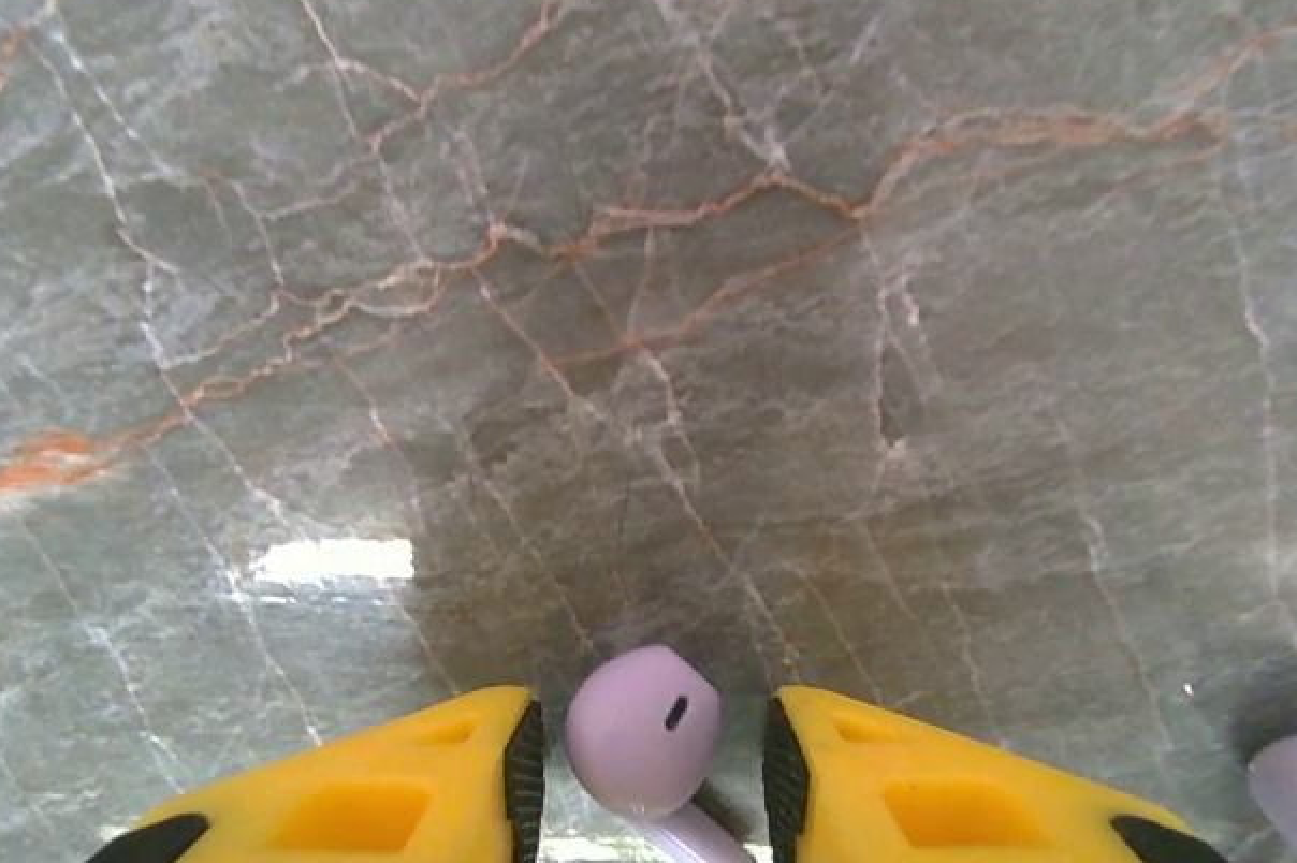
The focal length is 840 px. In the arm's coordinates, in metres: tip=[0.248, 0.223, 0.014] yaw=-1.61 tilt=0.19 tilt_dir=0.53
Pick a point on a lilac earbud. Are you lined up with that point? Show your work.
Lilac earbud: pixel (647, 715)
Spot straight below the gripper: (656, 725)
Gap right in the picture ≈ 0.000 m
Gap up in the picture ≈ 0.006 m
Picture right, in the arm's axes = (cos(yaw), sin(yaw)) = (cos(-1.61), sin(-1.61)) = (-0.039, -0.999)
Picture up, in the arm's axes = (-sin(yaw), cos(yaw)) = (0.999, -0.039)
Move = gap right × picture right + gap up × picture up = 0.000 × (-0.039, -0.999) + 0.006 × (0.999, -0.039) = (0.006, 0.000) m
Goal = tip + move = (0.248, 0.223) + (0.006, 0.000) = (0.254, 0.223) m
Distance to move = √(0.006² + 0.000²) = 0.006 m
Lined up (within 0.02 m)? 0.006 < 0.02, so yes
